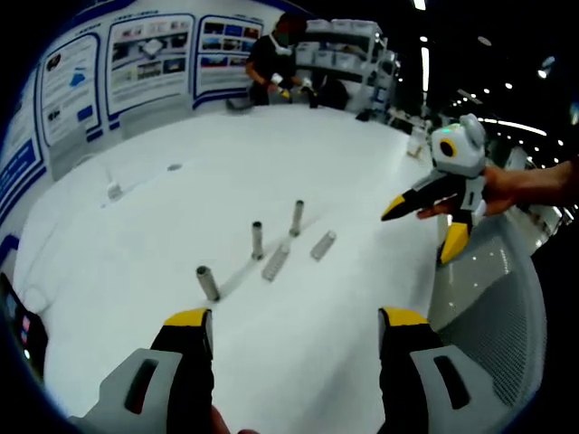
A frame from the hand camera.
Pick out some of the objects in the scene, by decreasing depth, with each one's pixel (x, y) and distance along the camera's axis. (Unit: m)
1. metal cylinder: [295, 229], 0.278 m
2. metal cylinder: [320, 249], 0.260 m
3. metal cylinder: [276, 262], 0.239 m
4. metal cylinder: [258, 253], 0.238 m
5. metal cylinder: [204, 276], 0.157 m

